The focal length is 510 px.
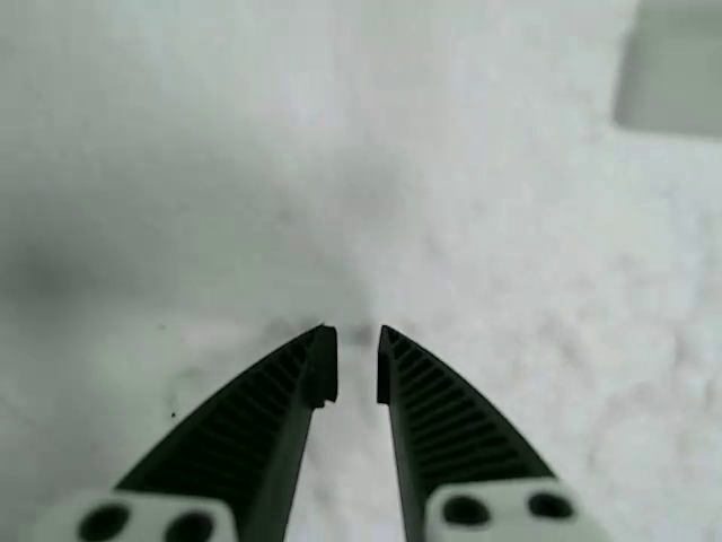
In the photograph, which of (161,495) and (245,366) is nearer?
(161,495)

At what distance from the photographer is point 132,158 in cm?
11.9

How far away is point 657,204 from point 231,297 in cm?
10.8

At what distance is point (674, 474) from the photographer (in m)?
0.157

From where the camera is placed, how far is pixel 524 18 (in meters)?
0.108

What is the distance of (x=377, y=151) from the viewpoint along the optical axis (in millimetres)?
119

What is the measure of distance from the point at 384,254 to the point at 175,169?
2.12 inches

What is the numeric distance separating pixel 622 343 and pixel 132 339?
0.132m

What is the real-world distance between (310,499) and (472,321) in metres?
0.076

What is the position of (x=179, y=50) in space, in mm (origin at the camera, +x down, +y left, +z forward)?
(-48, 39, 111)

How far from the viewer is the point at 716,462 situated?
0.155m

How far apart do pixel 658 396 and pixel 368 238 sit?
0.096m

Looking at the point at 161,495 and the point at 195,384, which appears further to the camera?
the point at 195,384

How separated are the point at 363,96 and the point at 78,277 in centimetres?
8.4

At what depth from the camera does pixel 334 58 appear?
0.365ft

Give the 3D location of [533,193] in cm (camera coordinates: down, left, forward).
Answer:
(-1.9, -4.1, 12.2)

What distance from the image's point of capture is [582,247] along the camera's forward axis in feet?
0.419

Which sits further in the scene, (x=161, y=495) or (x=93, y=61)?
(x=93, y=61)

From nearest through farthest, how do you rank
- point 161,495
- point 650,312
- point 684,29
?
1. point 161,495
2. point 684,29
3. point 650,312

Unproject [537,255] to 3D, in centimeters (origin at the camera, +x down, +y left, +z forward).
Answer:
(-0.4, -4.5, 12.9)

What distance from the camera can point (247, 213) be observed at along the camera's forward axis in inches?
4.88

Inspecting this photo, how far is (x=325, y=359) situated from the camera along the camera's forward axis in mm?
125

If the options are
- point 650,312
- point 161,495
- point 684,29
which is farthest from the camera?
point 650,312
